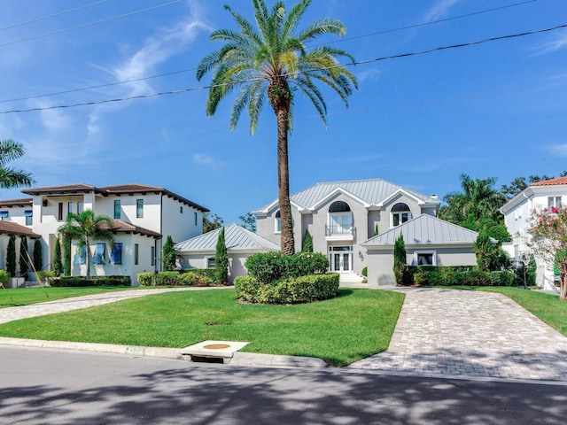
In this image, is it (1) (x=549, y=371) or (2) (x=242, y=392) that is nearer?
(2) (x=242, y=392)

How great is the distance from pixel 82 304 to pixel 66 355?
11.3 meters

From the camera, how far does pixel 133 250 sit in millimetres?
36938

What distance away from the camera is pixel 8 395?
6.88m

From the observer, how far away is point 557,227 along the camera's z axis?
19219 millimetres

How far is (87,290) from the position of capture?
93.5ft

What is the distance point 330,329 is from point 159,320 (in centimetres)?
564

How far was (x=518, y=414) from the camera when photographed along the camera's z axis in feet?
19.9

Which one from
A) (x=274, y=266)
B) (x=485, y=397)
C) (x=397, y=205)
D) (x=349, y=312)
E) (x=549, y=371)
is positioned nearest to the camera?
(x=485, y=397)

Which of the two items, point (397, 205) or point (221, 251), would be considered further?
point (397, 205)

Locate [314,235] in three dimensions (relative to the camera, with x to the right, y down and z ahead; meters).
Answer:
(2.75, 2.05, 42.25)

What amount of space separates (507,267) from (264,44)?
69.3ft

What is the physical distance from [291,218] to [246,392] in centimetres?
1377

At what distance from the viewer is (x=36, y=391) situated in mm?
7066

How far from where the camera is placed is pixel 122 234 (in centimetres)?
3688

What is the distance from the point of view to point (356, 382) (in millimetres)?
7906

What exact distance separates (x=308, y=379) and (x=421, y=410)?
7.60ft

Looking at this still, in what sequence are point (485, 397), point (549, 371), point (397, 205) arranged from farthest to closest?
1. point (397, 205)
2. point (549, 371)
3. point (485, 397)

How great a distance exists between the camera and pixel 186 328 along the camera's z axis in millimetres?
13453

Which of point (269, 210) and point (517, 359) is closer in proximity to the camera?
point (517, 359)

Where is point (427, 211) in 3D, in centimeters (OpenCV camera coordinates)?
(1228, -11, 4119)

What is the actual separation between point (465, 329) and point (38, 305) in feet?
58.2

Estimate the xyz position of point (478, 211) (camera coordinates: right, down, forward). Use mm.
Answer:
(23421, -159, 57906)
